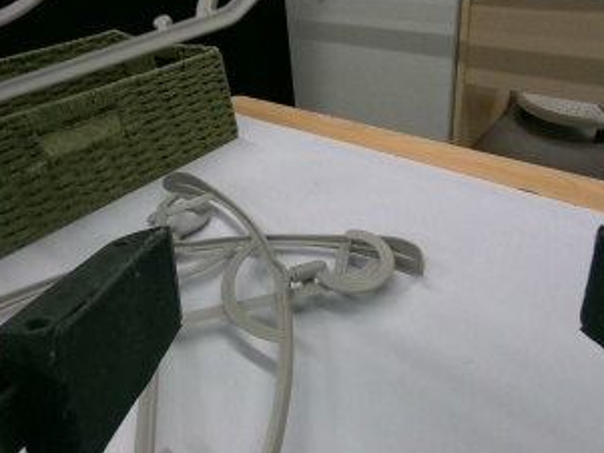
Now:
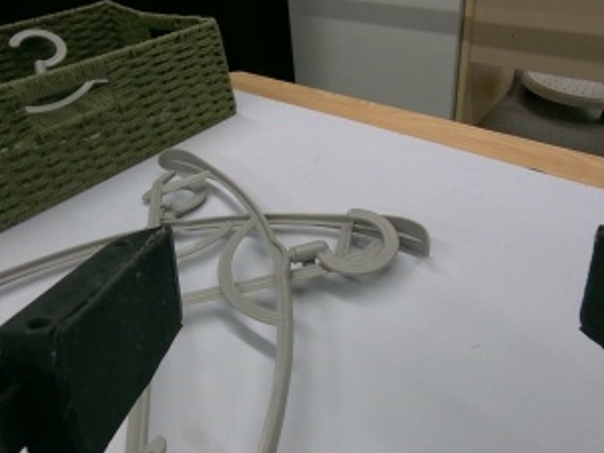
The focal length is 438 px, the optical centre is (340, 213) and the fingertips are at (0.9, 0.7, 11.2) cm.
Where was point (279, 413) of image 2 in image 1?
[280, 427]
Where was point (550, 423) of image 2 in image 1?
[543, 431]
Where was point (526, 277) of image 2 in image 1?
[518, 293]
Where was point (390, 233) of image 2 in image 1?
[386, 253]
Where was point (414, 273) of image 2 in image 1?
[409, 291]
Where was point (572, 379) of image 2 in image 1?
[565, 388]
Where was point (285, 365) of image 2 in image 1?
[286, 380]
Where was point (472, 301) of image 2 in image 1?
[466, 317]
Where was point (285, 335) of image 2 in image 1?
[286, 351]
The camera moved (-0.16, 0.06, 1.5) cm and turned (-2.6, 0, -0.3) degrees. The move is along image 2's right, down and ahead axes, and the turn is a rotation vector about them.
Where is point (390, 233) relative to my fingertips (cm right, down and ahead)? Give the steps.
Same point in image 1: (386, 253)
Lens distortion: small
Without the rotation = (386, 253) rotated by (2.6, 0, 0.3) degrees = (386, 233)
Disparity in x = 386 − 390 = -4 px, too small to triangulate
Depth ≈ 33.0 cm
Right of the camera = (x − centre x) × depth ÷ focal length = (390 − 340) × 33.0 ÷ 438 = 3.8 cm
Down from the camera = (y − centre y) × depth ÷ focal length = (233 − 213) × 33.0 ÷ 438 = 1.5 cm
From the fingertips = (right, down, depth) − fingertips = (3.8, 1.5, 33.0) − (0.9, 0.7, 11.2) = (2.9, 0.8, 21.8) cm
Between the fingers? no
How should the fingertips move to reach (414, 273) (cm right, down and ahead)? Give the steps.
Same point in image 1: (409, 291)
Lens distortion: small
Without the rotation = (409, 291) rotated by (2.6, 0, 0.3) degrees = (408, 271)
Disparity in x = 408 − 414 = -6 px, too small to triangulate
Depth ≈ 33.0 cm
Right of the camera = (x − centre x) × depth ÷ focal length = (414 − 340) × 33.0 ÷ 438 = 5.6 cm
Down from the camera = (y − centre y) × depth ÷ focal length = (273 − 213) × 33.0 ÷ 438 = 4.5 cm
From the fingertips = (right, down, depth) − fingertips = (5.6, 4.5, 33.0) − (0.9, 0.7, 11.2) = (4.7, 3.8, 21.8) cm
Between the fingers? no
